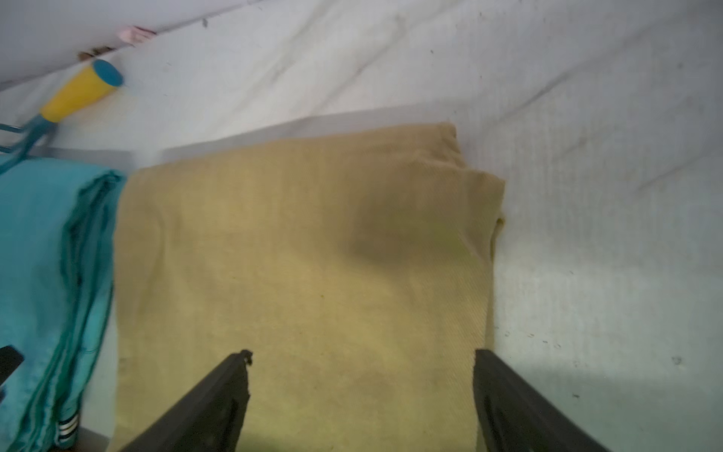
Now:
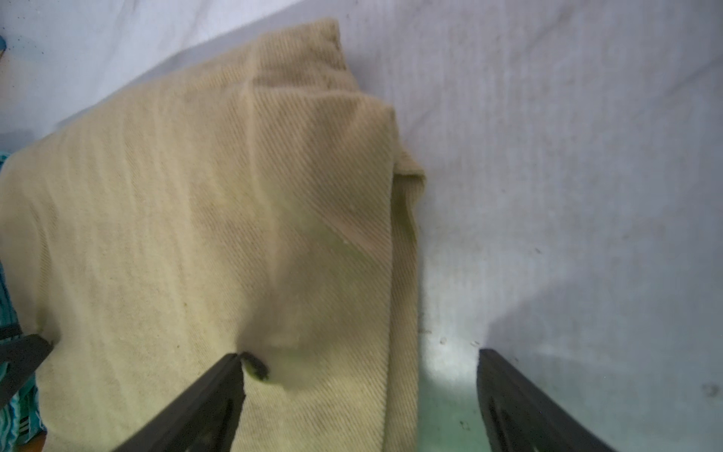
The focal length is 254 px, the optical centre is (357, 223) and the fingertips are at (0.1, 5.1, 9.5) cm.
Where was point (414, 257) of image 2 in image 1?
[492, 272]
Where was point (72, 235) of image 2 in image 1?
[194, 241]
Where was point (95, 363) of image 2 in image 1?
[197, 354]
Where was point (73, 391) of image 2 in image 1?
[159, 383]
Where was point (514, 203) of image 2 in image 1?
[556, 242]
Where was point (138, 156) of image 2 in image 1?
[292, 187]
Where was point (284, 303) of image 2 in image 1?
[421, 293]
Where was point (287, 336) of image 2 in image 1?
[418, 319]
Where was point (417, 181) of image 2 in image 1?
[498, 223]
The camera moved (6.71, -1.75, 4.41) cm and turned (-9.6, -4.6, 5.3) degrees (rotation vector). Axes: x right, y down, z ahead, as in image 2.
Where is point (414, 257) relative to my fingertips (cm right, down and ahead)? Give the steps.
Match in image 1: (492, 272)
Lens distortion: small
With the camera's turn undone = (492, 272) rotated by (9.6, 4.6, -5.3) degrees = (519, 216)
Disparity in x = 519 − 414 = 105 px
Pixels from centre = 519 − 357 = 162 px
Depth = (focal length × move right − pixels from centre × move ahead) ÷ disparity = (254 × 6.71 − 162 × 4.41) ÷ 105 = (1704.34 − 714.42) ÷ 105 = 989.92 ÷ 105 = 9.4 cm
Right of the camera = (x − centre x) × depth ÷ focal length = (414 − 357) × 9.4 ÷ 254 = 2.1 cm
Down from the camera = (y − centre y) × depth ÷ focal length = (257 − 223) × 9.4 ÷ 254 = 1.3 cm
Offset = (right, down, depth) − fingertips = (2.1, 1.3, 9.4) − (0.1, 5.1, 9.5) = (2.0, -3.8, -0.1) cm
Between the fingers? no
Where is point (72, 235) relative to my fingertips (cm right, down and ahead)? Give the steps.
Match in image 1: (194, 241)
Lens distortion: small
With the camera's turn undone = (194, 241) rotated by (9.6, 4.6, -5.3) degrees = (222, 212)
Disparity in x = 222 − 72 = 150 px
Pixels from centre = 222 − 357 = -135 px
Depth = (focal length × move right − pixels from centre × move ahead) ÷ disparity = (254 × 6.71 − (-135) × 4.41) ÷ 150 = (1704.34 − (-595.35)) ÷ 150 = 2299.69 ÷ 150 = 15.3 cm
Right of the camera = (x − centre x) × depth ÷ focal length = (72 − 357) × 15.3 ÷ 254 = -17.2 cm
Down from the camera = (y − centre y) × depth ÷ focal length = (235 − 223) × 15.3 ÷ 254 = 0.7 cm
Offset = (right, down, depth) − fingertips = (-17.2, 0.7, 15.3) − (0.1, 5.1, 9.5) = (-17.3, -4.4, 5.8) cm
Between the fingers? no
